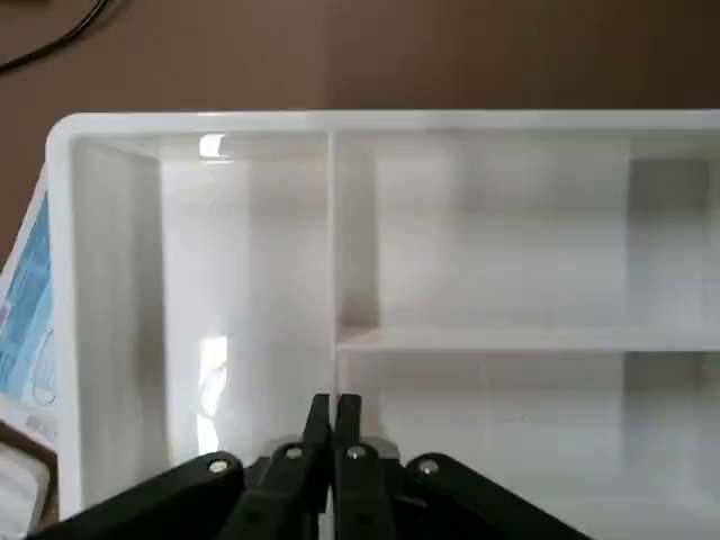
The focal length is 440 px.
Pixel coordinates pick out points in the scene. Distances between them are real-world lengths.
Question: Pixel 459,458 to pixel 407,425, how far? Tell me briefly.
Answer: Going straight from pixel 459,458 to pixel 407,425 covers 2.4 cm.

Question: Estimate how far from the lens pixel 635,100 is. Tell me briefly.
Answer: The distance between the lens and pixel 635,100 is 30.4 cm.

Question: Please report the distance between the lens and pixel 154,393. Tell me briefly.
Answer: Pixel 154,393 is at a depth of 17.2 cm.

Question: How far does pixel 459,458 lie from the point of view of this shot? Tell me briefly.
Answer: Pixel 459,458 has a depth from the camera of 17.4 cm.

